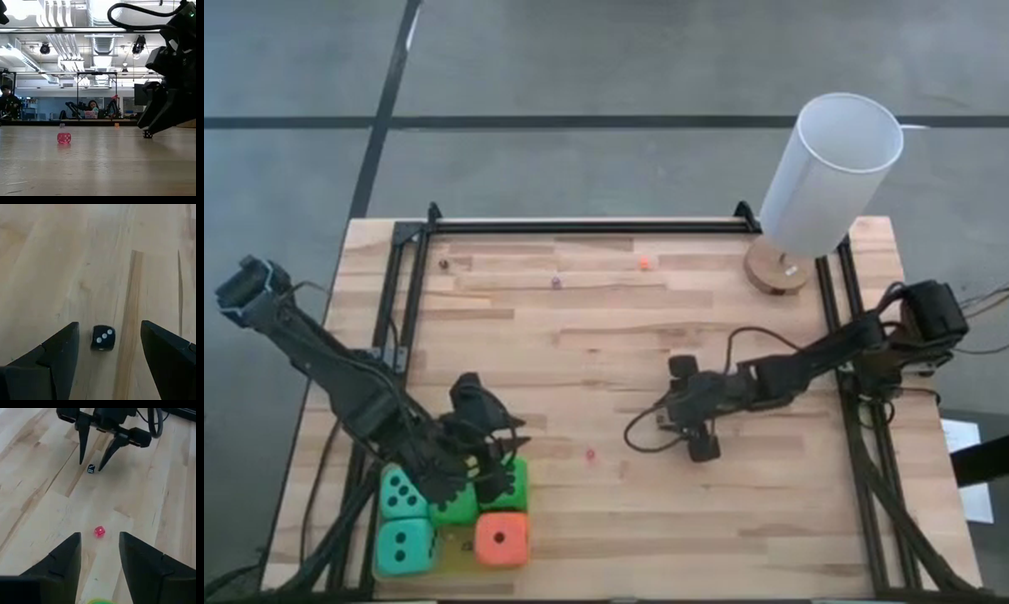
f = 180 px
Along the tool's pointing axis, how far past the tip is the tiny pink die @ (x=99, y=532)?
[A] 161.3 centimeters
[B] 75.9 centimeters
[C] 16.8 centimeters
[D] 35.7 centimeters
[C]
